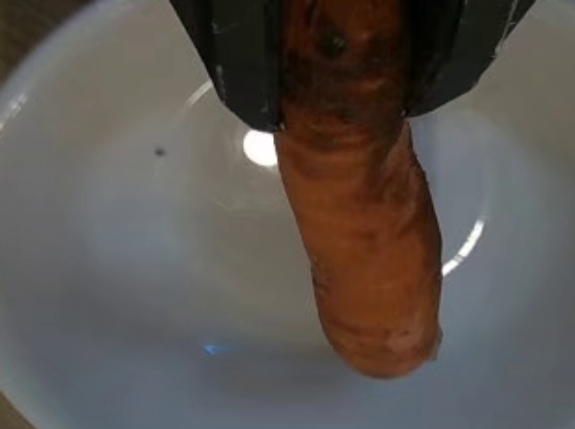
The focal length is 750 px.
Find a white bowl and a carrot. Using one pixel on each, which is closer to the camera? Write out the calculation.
White bowl: at (131, 279), depth ≈ 19.8 cm
Carrot: at (354, 179), depth ≈ 11.4 cm
Compare the depths: 11.4 < 19.8
Closer: carrot
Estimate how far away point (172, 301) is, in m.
0.206
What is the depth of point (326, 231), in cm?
13.3
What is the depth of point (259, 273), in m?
0.204
